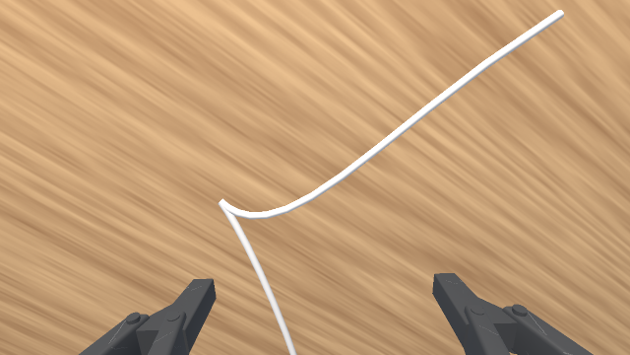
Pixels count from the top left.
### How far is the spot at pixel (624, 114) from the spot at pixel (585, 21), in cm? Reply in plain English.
Measured point to point, the spot at pixel (624, 114) and the spot at pixel (585, 21) are 6.3 cm apart.

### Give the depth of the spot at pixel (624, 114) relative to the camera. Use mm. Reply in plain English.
The depth of the spot at pixel (624, 114) is 178 mm.

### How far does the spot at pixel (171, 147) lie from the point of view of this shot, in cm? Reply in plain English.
From where the picture was taken, the spot at pixel (171, 147) is about 17.7 cm away.

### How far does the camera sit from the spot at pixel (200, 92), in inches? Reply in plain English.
The spot at pixel (200, 92) is at a depth of 6.7 in.

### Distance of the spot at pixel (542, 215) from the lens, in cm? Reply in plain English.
Looking through the camera, the spot at pixel (542, 215) is about 19.5 cm away.

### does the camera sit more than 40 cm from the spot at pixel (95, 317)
no

